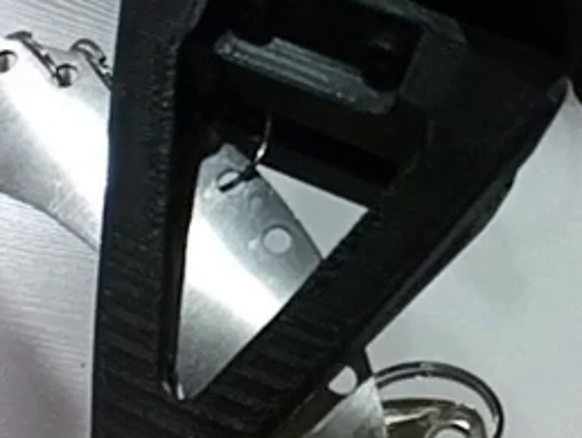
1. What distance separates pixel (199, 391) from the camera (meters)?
About 0.098 meters
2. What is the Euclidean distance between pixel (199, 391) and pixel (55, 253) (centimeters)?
About 29.8 centimeters
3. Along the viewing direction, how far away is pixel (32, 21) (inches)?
About 15.9 inches
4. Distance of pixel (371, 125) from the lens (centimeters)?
About 10.4 centimeters
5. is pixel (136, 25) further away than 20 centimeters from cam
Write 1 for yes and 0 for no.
0
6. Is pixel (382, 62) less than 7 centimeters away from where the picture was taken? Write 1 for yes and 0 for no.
0
